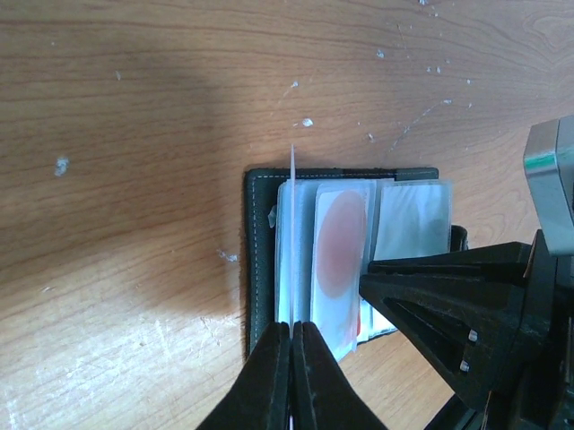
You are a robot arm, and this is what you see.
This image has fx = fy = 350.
1. Compare the depth of the spot at pixel column 461, row 246 and the spot at pixel column 124, row 305; which is closer to the camera?
The spot at pixel column 124, row 305.
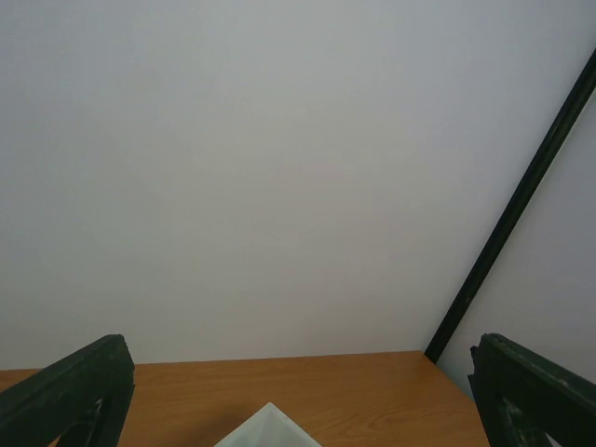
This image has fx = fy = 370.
2. Compare the depth of the spot at pixel column 98, row 100 and the spot at pixel column 454, row 145; which is closer to the camera?
The spot at pixel column 98, row 100.
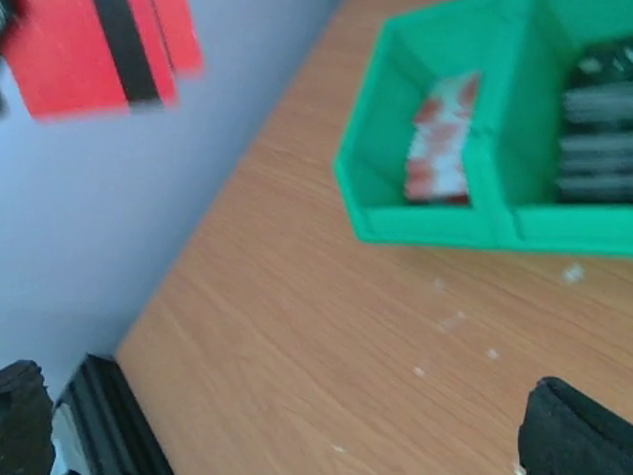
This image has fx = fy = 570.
3. Compare the depth of the spot at pixel column 278, row 446 and the spot at pixel column 311, row 2; which is closer to the camera?
The spot at pixel column 278, row 446.
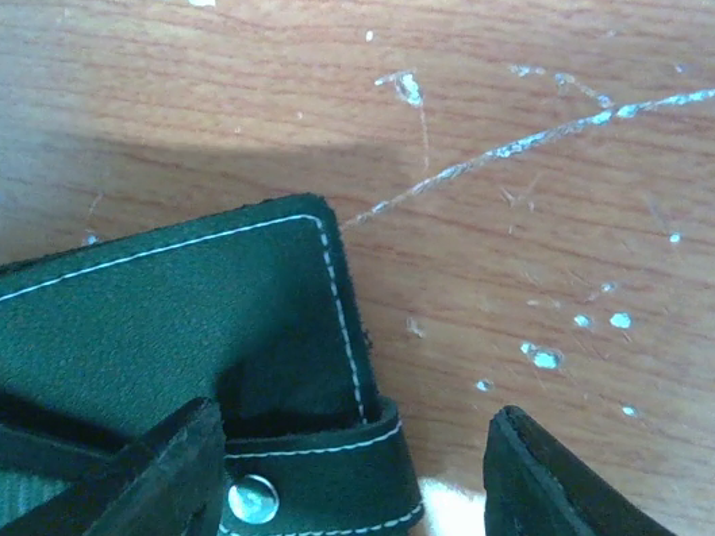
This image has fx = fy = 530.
4. Compare the depth of the spot at pixel column 310, row 322 and the spot at pixel column 139, row 496; which is closer to the camera?
The spot at pixel column 139, row 496.
